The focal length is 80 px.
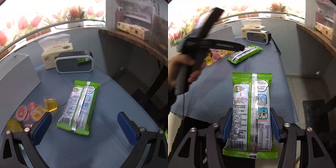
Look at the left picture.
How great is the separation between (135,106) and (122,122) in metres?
0.147

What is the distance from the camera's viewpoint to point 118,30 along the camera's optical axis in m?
0.475

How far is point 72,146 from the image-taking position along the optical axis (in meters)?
0.134

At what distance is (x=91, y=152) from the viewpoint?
0.122 metres

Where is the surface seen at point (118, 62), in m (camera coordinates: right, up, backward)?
(0.457, 0.289, -0.950)

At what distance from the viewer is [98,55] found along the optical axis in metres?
0.693

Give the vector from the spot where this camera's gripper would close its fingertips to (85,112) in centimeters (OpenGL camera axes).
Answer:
(0.2, -2.0, -4.3)

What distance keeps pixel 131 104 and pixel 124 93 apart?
43 millimetres

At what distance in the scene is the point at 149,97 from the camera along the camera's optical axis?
60.2 centimetres

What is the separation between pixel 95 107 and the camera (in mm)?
199

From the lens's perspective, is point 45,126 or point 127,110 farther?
point 127,110

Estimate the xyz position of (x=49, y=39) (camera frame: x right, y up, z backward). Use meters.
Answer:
(-0.136, 0.178, -0.257)

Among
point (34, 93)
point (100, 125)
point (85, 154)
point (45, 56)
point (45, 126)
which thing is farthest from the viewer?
point (45, 56)

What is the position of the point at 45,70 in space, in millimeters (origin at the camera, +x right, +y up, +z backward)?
(-175, 63, -330)

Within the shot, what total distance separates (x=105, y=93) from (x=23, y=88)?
0.883ft

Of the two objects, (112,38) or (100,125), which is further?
(112,38)

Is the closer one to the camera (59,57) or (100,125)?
(100,125)

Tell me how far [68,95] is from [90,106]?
83mm

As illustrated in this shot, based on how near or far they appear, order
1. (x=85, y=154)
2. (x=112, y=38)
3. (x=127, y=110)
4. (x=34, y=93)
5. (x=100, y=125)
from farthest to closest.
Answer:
(x=112, y=38)
(x=34, y=93)
(x=127, y=110)
(x=100, y=125)
(x=85, y=154)

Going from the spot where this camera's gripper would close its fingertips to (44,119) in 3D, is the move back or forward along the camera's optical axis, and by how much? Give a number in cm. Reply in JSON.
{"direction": "back", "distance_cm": 4.6}

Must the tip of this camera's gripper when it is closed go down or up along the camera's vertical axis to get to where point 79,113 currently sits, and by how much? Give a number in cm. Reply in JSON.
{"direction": "down", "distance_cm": 2.2}

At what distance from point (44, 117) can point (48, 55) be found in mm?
271

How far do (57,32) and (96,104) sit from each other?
0.475 m

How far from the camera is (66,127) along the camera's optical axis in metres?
0.153

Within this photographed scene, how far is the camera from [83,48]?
0.566 metres

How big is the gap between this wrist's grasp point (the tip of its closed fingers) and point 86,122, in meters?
0.049

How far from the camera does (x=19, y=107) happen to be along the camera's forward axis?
6.73 inches
